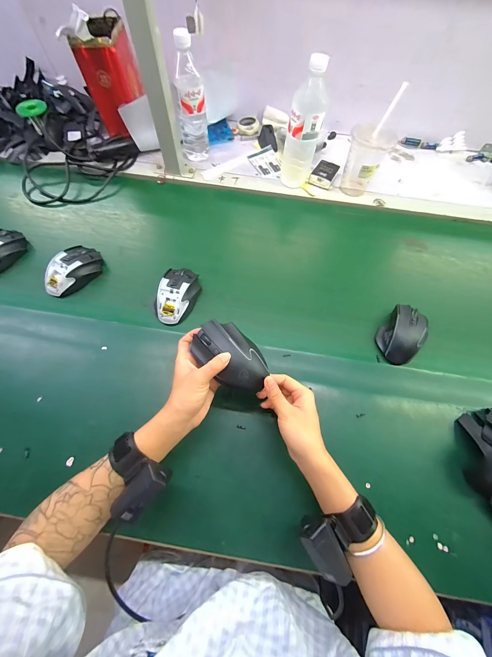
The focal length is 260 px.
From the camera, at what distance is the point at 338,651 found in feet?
0.925

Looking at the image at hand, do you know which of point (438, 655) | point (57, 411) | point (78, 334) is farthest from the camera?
point (78, 334)

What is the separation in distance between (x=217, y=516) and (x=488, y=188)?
0.963 meters

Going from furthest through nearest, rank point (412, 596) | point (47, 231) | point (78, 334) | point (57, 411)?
point (47, 231)
point (78, 334)
point (57, 411)
point (412, 596)

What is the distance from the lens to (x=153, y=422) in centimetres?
32.7

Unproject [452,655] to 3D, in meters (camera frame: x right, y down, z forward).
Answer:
(0.192, 0.303, 0.240)

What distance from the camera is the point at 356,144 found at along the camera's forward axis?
55.7cm

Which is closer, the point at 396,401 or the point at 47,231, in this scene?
the point at 396,401

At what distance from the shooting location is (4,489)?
35.9 cm

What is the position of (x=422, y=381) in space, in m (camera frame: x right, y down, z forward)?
(0.306, 0.092, 0.448)

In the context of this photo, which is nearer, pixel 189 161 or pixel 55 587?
pixel 55 587

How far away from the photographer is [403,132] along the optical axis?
2.350 feet

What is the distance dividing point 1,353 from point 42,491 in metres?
0.245

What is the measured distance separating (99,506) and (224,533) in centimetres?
16.4

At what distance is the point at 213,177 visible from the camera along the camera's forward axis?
0.638 meters

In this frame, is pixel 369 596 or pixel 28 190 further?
pixel 28 190

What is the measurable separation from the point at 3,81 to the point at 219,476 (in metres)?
1.376

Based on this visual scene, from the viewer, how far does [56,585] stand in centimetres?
26.0

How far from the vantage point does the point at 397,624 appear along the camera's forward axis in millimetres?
275

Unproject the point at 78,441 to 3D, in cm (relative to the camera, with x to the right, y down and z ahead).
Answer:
(-25.2, 17.0, 38.9)

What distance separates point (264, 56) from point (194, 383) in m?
0.809

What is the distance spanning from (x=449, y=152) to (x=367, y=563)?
97.7 centimetres

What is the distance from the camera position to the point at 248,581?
0.315 metres
